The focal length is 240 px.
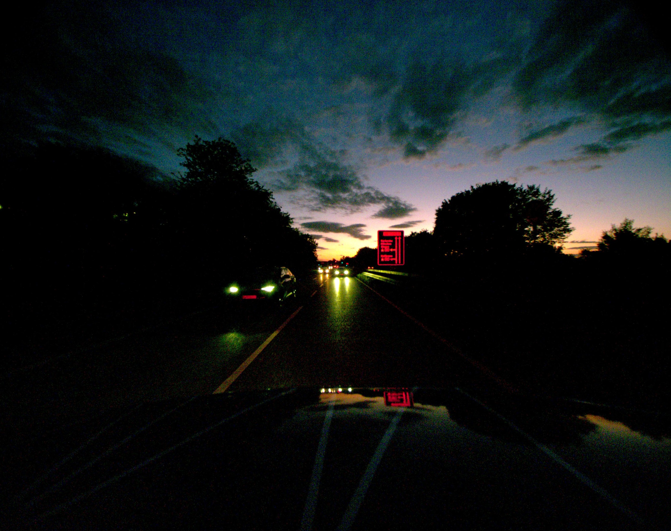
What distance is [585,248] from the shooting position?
7156 cm

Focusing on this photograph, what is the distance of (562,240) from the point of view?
81.8 feet

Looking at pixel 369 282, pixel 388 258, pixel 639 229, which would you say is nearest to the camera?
pixel 369 282

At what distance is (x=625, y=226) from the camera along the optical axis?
81.5 feet

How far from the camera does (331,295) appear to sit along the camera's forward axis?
13742 millimetres

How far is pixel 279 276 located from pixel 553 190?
3022 centimetres

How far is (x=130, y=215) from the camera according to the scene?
31354 millimetres

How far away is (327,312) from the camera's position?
8.74m

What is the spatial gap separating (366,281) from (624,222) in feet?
94.6

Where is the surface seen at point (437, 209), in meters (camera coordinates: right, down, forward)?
(15.41, -8.95, 36.08)

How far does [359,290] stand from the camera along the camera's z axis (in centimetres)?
1602

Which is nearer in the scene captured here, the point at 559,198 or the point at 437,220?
the point at 559,198

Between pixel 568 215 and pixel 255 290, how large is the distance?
3128 centimetres

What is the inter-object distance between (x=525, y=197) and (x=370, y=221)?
18.9 meters

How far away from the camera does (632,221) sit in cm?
2378

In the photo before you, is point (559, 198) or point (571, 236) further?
point (559, 198)

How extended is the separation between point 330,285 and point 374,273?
5.36 m

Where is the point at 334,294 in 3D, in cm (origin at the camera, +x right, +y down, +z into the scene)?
(-15, 155, 1364)

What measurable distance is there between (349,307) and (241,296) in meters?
4.09

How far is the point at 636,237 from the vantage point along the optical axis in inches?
898

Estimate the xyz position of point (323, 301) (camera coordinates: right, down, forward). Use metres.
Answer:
(-0.63, 1.58, 11.36)

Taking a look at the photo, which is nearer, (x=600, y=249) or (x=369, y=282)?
(x=369, y=282)

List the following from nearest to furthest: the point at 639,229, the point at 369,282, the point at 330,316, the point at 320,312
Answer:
the point at 330,316
the point at 320,312
the point at 369,282
the point at 639,229
